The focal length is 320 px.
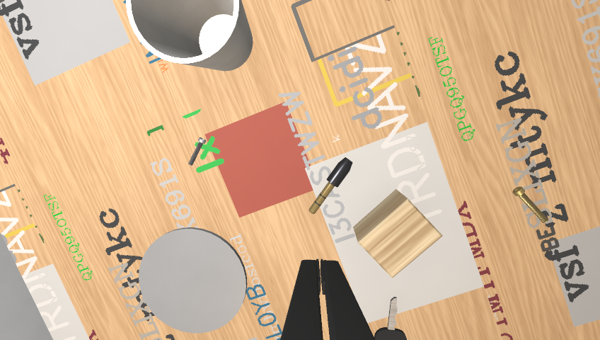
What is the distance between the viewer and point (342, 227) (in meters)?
0.271

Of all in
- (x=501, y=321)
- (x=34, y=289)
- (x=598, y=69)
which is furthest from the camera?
(x=34, y=289)

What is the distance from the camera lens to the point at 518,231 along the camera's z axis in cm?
26.1

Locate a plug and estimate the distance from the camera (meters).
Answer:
[332, 183], 0.255 meters

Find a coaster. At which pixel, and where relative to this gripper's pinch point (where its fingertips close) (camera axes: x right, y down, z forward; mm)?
(192,280), offset (-104, 55, 139)

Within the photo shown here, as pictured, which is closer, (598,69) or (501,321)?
(598,69)

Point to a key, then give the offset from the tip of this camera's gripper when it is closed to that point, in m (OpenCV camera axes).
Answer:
(390, 329), offset (0.070, 0.096, 0.133)

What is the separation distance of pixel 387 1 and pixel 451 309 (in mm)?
259

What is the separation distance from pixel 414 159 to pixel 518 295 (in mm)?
146

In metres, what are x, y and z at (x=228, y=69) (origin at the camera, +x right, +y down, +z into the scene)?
(-0.056, -0.079, 0.249)

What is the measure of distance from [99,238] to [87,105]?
118 millimetres

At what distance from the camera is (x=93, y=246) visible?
28.9 cm

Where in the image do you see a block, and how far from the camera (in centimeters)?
[395,233], 22.8 centimeters

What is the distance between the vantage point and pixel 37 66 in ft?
0.891

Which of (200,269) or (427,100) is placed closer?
(427,100)

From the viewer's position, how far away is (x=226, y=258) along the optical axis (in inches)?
10.93

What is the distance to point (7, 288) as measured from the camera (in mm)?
443

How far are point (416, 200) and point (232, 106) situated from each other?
17.1cm

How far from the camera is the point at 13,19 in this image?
10.54 inches

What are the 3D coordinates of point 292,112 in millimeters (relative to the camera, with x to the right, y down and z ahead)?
(-6, -47, 262)

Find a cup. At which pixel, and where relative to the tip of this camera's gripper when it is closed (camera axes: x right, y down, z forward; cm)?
[193, 31], offset (-9.1, -15.0, 10.2)

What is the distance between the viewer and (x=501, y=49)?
24.4 centimetres

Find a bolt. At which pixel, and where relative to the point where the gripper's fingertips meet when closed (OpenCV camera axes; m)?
[197,151], offset (-0.095, -0.059, 0.123)
